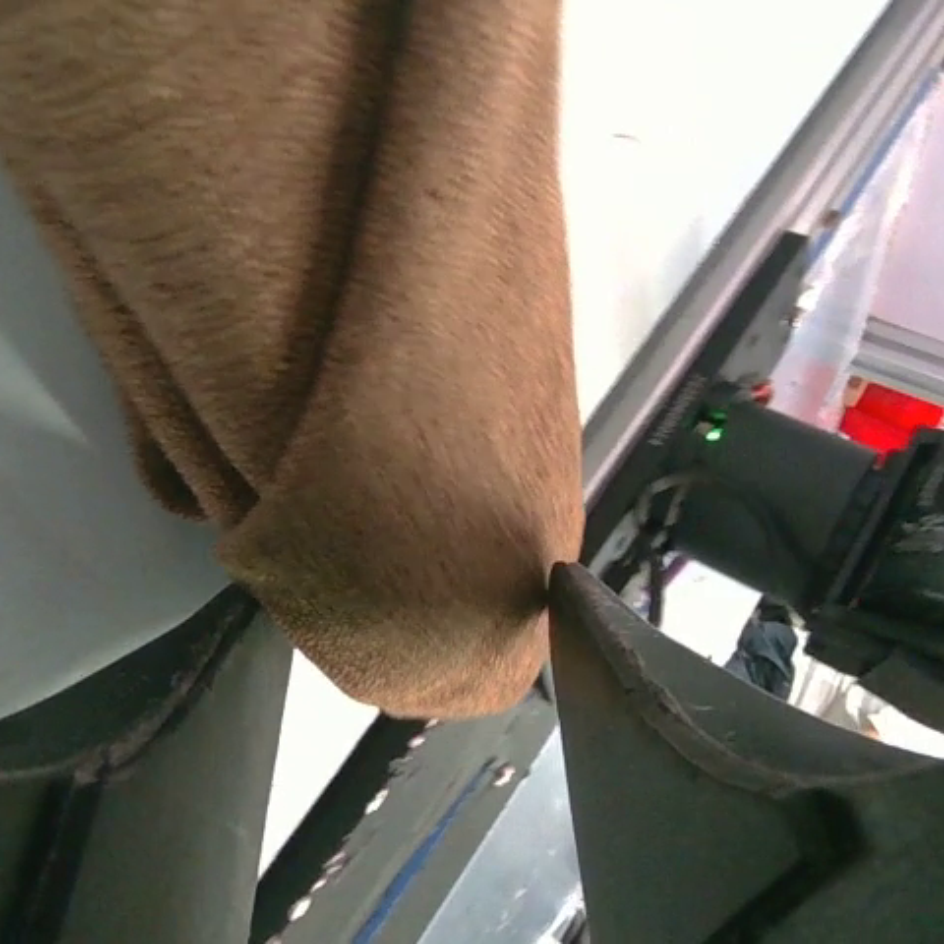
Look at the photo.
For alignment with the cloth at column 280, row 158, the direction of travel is left.
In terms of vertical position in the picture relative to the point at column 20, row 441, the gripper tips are further down.
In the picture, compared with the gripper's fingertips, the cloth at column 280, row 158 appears higher.
